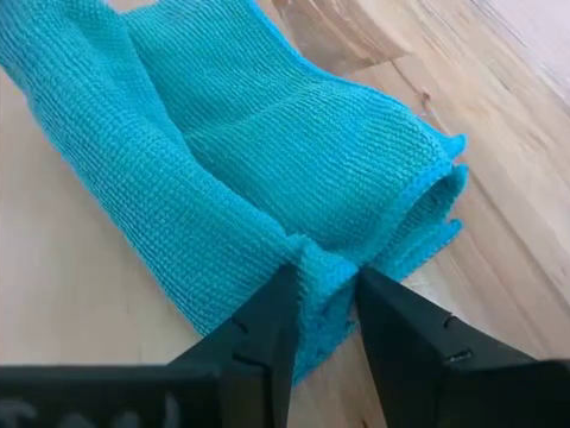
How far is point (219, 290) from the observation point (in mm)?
108

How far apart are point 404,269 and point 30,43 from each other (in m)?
0.137

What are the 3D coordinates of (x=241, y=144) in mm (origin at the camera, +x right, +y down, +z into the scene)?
(-15, -24, 135)

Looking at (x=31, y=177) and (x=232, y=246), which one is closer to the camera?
(x=232, y=246)

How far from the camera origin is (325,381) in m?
0.108

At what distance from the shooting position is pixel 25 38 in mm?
123

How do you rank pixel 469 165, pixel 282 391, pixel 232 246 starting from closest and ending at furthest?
pixel 282 391
pixel 232 246
pixel 469 165

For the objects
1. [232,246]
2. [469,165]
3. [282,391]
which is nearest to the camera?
[282,391]

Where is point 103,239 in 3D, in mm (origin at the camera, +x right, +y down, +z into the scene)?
(-67, 9, 142)

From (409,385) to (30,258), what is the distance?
0.447ft

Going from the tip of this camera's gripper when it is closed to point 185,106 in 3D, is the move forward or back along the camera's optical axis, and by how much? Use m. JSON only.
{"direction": "forward", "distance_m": 0.040}

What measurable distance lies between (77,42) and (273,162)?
76mm

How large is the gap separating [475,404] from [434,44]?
0.540 ft

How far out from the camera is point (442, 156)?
114mm

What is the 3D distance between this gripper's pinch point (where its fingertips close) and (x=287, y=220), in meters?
0.023

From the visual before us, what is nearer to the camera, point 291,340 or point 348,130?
point 291,340

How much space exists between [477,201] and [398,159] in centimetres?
3.6

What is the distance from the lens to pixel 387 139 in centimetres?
12.1

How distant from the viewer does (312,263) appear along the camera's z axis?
0.102 metres

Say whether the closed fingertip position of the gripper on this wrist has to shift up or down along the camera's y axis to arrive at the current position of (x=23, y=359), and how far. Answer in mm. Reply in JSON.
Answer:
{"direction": "down", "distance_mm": 27}

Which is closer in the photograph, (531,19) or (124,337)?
(124,337)

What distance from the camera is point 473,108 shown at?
0.496 ft

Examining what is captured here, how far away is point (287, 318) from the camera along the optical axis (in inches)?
3.00

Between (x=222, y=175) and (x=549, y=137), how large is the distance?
0.390 ft

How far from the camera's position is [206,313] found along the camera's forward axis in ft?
0.359

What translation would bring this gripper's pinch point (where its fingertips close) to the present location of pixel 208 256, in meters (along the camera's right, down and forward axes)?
(-0.034, -0.007, 0.001)

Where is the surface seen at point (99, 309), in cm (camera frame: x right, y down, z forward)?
(-6.2, 3.2, 12.8)
